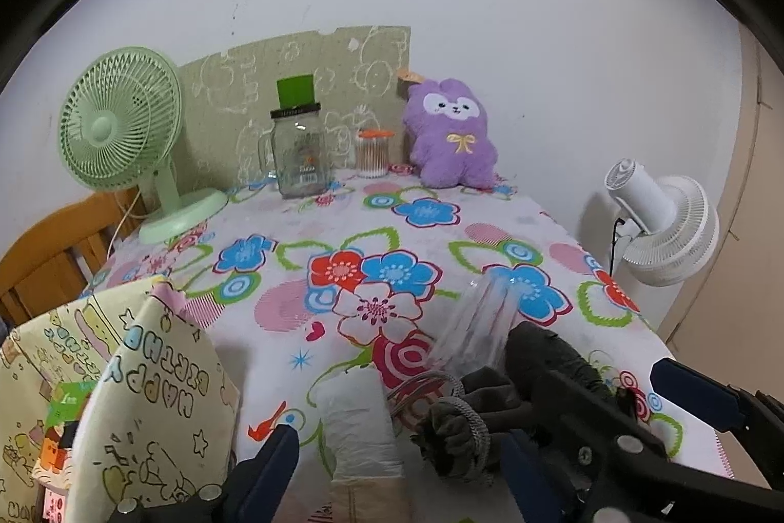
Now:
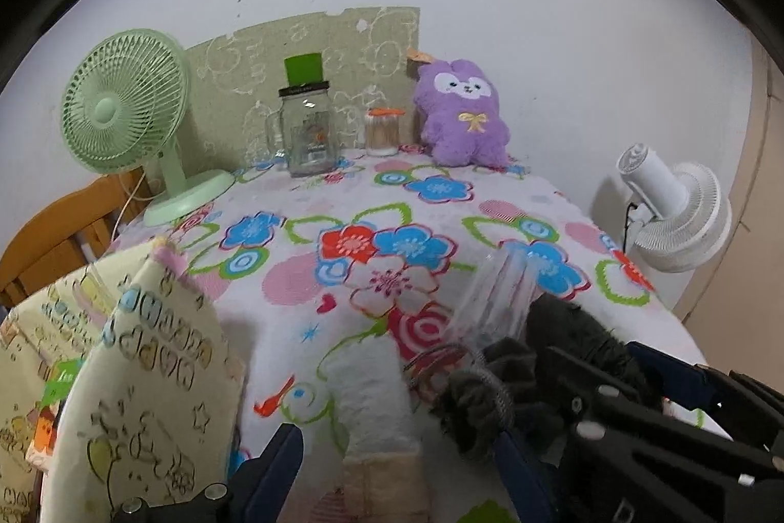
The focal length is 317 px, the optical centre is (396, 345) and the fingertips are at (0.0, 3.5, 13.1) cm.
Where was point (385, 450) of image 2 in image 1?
[369, 473]
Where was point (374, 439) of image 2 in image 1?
[359, 463]
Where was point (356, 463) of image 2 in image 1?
[342, 485]
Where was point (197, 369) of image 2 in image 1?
[195, 398]
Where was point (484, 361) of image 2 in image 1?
[463, 391]
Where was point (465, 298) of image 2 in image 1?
[447, 327]
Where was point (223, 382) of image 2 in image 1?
[219, 409]
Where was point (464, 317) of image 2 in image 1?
[445, 346]
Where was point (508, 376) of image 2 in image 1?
[484, 406]
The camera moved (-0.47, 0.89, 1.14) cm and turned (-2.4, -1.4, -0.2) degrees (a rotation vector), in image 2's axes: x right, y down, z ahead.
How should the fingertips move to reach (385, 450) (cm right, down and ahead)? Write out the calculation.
Match in image 1: (369, 473)
Lens distortion: small
With the camera's turn undone = (369, 473) rotated by (2.4, 1.4, 0.2) degrees = (377, 458)
Disparity in x = 377 − 385 = -8 px, too small to triangulate
Estimated depth ≈ 12.5 cm
Right of the camera ≈ -0.5 cm
Down from the camera ≈ 4.3 cm
Offset = (right, down, depth) − fingertips = (-0.5, 4.3, 12.5) − (0.0, 3.5, 13.1) = (-0.5, 0.8, -0.6) cm
Between the fingers? yes
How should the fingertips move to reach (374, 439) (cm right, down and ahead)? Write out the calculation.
Match in image 1: (359, 463)
Lens distortion: too large to triangulate
Estimated depth ≈ 12.9 cm
Right of the camera ≈ -0.9 cm
Down from the camera ≈ 4.0 cm
Offset = (right, down, depth) − fingertips = (-0.9, 4.0, 12.9) − (0.0, 3.5, 13.1) = (-0.9, 0.5, -0.2) cm
Between the fingers? yes
